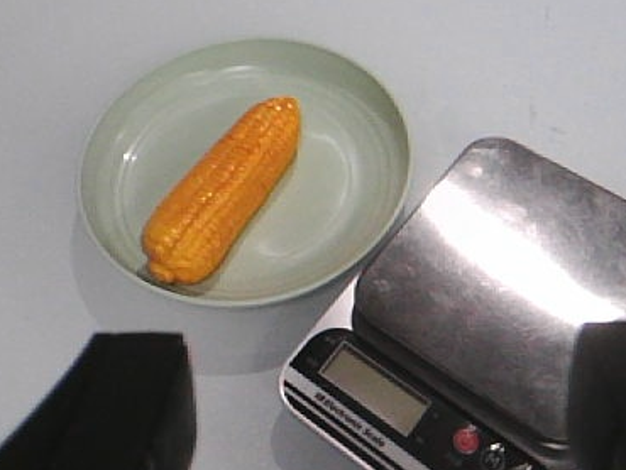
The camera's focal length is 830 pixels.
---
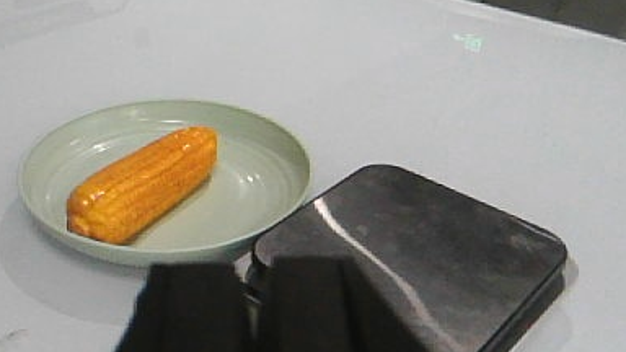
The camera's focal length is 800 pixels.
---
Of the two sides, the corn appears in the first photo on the left.
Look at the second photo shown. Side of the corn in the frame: left.
